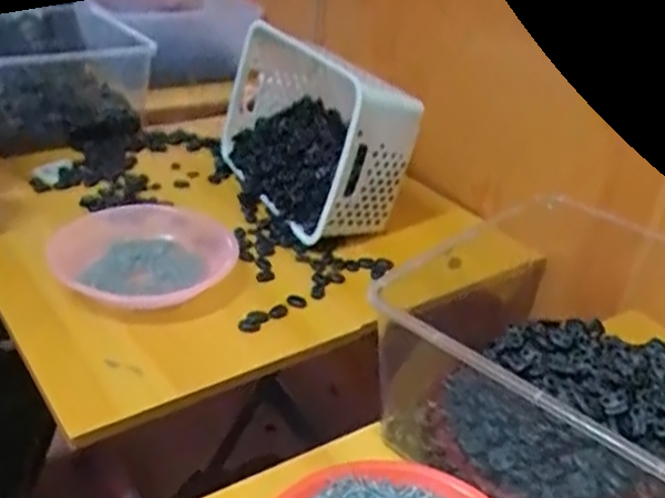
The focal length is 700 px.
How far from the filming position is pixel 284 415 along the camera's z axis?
1.335 meters

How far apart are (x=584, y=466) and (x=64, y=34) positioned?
1.083 m

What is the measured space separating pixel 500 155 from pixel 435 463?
73.7cm

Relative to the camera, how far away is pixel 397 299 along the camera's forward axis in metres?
0.780

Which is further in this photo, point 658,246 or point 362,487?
point 658,246

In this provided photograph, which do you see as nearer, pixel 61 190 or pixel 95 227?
pixel 95 227

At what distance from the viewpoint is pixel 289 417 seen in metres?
1.343

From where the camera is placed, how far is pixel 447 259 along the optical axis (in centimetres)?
80.3

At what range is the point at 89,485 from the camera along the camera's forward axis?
3.236 feet

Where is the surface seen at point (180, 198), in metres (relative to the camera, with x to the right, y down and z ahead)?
(-0.199, -0.066, 0.911)

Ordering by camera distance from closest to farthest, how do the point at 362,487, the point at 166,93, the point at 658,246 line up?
the point at 362,487 < the point at 658,246 < the point at 166,93

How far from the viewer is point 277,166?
92.6cm

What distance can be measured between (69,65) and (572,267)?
824 millimetres

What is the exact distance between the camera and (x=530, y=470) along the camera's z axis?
0.530 m

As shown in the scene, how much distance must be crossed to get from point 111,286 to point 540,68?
738 millimetres

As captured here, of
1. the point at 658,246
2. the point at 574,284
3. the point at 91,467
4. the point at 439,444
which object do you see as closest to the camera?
the point at 439,444

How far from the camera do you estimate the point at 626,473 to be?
518 millimetres

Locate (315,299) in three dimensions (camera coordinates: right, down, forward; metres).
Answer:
(-0.019, 0.055, 0.757)

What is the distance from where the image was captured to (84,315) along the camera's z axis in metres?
0.661

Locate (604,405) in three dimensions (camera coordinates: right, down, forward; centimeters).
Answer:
(22.0, 12.7, 56.5)

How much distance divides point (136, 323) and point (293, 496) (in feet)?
0.893

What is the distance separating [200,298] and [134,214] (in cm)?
17.1

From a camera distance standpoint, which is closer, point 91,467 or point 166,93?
point 91,467
